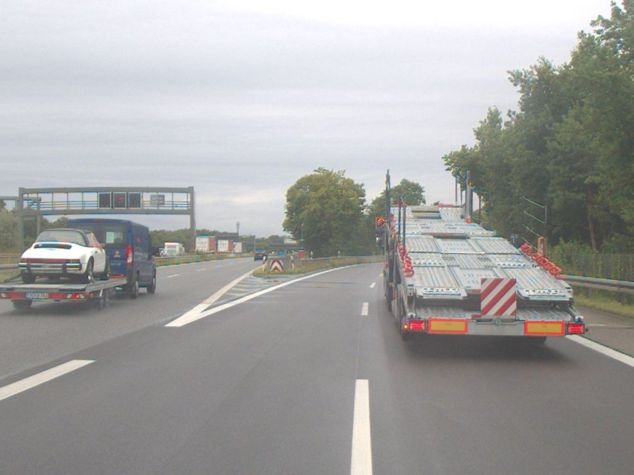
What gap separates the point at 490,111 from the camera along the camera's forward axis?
7782cm

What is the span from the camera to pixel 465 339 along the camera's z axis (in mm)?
13419

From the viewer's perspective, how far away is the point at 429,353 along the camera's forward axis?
13.6 m

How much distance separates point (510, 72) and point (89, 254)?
39183mm

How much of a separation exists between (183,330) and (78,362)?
5.53 m

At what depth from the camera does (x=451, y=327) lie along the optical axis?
1340cm

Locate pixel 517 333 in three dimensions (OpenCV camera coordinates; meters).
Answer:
(2.72, 1.24, 13.40)

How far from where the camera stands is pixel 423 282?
44.1 ft

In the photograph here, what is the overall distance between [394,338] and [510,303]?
1.62 metres

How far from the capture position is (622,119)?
36.1 meters

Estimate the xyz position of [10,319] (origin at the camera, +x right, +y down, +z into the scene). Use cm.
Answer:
(-657, 167, 2134)

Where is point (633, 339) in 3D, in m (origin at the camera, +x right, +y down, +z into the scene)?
(5.79, 1.80, 18.08)

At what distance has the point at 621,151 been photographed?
36.8 metres

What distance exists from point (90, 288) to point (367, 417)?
14.2 metres

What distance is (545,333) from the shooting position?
13.4 m

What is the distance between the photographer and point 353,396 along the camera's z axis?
1043 cm

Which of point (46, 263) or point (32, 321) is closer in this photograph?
point (32, 321)

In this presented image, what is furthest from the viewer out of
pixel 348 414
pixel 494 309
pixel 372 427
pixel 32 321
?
pixel 32 321

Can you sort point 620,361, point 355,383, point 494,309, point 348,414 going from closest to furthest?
point 348,414, point 355,383, point 494,309, point 620,361

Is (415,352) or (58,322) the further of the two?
(58,322)

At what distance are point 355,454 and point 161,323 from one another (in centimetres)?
1362

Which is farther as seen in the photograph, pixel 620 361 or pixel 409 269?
pixel 409 269

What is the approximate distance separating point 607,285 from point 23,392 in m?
22.7
